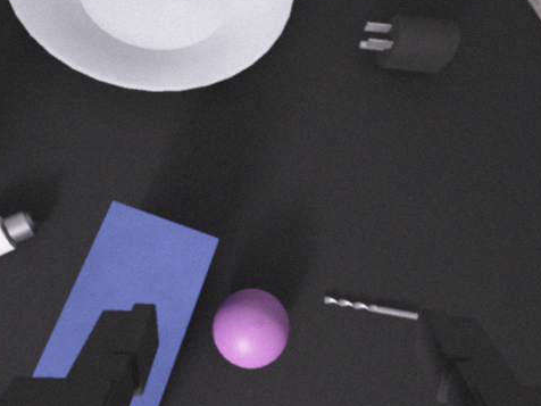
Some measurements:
Find out if the ball at 250,328 is farther than 40 centimeters from the camera
Reply YES or NO. Answer: NO
Find out if the spot at pixel 498,154 is farther than 10 centimeters from the camera
Reply YES or NO. Answer: YES
Find out if the plug at 0,234 is farther than 54 centimeters from the camera
Reply YES or NO. Answer: NO
Find out if the spot at pixel 401,200 is farther than 10 centimeters from the camera
Reply YES or NO. Answer: YES
Find out if the block at 126,278 is farther than 43 centimeters from the camera
Reply YES or NO. Answer: NO
Find out if the spot at pixel 23,54 is farther than 10 centimeters from the camera
Reply YES or NO. Answer: YES
